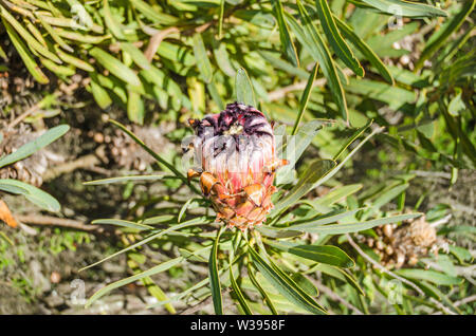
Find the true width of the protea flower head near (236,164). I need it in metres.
0.068 metres
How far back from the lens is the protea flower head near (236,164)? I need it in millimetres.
432 millimetres
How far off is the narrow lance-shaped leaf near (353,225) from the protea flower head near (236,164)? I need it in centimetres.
11.6 centimetres
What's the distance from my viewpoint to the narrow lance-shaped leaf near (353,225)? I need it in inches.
19.0 inches
